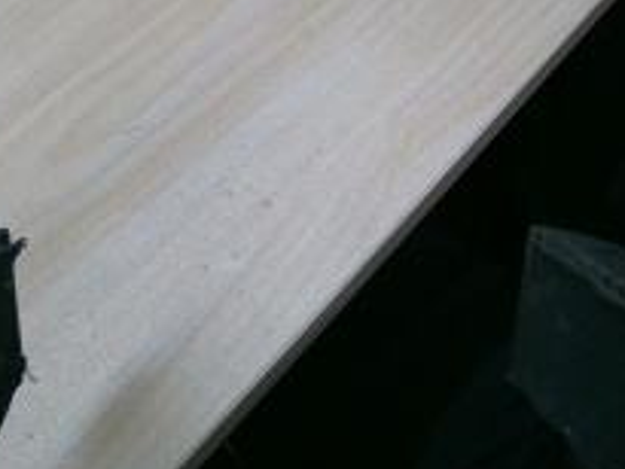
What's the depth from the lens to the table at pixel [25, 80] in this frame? It's 0.147m away.
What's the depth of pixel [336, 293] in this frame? It's 0.128m away.
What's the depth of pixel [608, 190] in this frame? It's 0.235m away.
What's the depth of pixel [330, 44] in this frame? It's 0.152m away.
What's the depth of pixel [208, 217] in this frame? It's 0.133m away.
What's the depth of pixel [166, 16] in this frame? It's 0.155m away.
